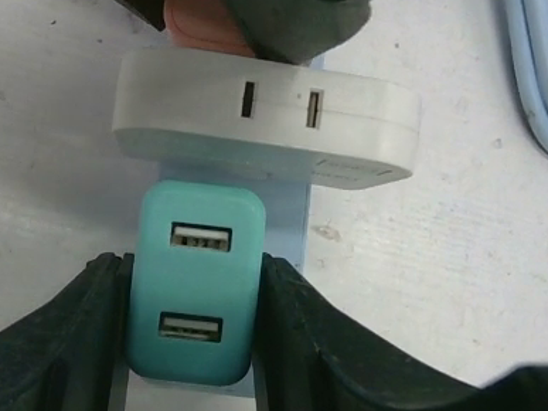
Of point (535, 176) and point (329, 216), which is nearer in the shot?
point (329, 216)

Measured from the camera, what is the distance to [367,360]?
0.09 metres

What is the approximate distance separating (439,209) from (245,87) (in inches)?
5.29

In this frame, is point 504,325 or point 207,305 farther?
point 504,325

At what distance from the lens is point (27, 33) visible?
183mm

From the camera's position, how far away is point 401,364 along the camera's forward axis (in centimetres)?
8.7

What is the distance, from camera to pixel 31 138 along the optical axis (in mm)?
180

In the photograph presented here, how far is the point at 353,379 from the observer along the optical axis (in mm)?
77

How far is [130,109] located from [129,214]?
0.07 metres

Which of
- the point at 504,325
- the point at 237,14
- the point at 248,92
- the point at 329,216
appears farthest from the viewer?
the point at 504,325

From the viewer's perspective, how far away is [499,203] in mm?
247

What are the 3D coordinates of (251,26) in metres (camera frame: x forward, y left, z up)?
(0.105, 0.004, 0.031)

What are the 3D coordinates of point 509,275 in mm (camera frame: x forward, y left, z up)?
(245, -88, -27)

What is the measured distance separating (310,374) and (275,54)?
64 mm

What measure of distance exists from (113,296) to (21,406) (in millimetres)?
65

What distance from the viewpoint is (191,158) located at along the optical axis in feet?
0.47

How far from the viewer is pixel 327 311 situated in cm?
11.0

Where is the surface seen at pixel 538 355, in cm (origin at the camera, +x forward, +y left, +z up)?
(24.7, -10.0, -5.7)

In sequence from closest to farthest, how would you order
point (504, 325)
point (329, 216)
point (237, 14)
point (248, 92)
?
1. point (237, 14)
2. point (248, 92)
3. point (329, 216)
4. point (504, 325)

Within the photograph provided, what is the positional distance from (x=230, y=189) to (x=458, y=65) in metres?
0.15

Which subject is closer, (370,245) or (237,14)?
(237,14)

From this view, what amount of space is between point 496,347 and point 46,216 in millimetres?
169

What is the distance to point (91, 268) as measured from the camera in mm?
130
